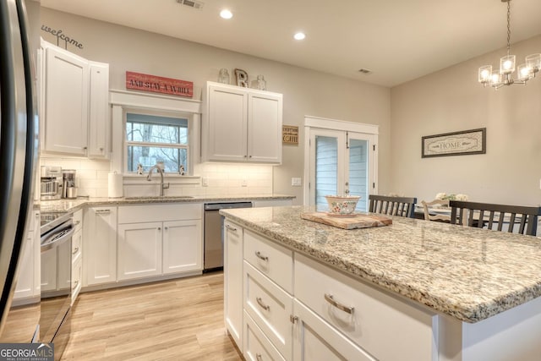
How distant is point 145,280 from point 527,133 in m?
4.75

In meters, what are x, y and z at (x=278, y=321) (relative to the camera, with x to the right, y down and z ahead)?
(0.04, 0.62, 1.18)

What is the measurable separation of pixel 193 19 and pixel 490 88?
3.89 m

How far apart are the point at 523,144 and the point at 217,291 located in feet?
13.1

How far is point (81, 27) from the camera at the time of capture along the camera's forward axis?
2.93m

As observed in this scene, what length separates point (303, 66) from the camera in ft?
13.7

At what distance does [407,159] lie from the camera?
4742 mm

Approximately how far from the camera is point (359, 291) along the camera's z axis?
2.48 ft

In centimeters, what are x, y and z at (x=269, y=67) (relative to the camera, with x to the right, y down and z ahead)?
(-2, -167, 396)

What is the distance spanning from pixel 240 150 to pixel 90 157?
1.64 meters

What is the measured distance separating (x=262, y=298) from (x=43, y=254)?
1.04 m

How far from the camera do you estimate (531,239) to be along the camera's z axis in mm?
1088

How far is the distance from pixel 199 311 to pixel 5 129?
2220 mm

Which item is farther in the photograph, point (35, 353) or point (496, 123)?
point (496, 123)

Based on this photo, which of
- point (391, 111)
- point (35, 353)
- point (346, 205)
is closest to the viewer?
point (35, 353)

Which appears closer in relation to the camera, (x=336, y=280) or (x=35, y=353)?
(x=35, y=353)

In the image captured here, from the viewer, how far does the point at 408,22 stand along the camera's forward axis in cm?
296

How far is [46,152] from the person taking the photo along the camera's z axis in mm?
2426

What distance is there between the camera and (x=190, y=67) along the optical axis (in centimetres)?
346

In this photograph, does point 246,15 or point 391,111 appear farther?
point 391,111

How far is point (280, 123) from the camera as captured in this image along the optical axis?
372 centimetres

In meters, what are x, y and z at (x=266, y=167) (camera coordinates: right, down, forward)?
(-0.06, -0.19, 3.97)

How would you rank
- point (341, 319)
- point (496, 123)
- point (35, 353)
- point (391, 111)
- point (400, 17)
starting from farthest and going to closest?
point (391, 111) > point (496, 123) > point (400, 17) > point (341, 319) > point (35, 353)
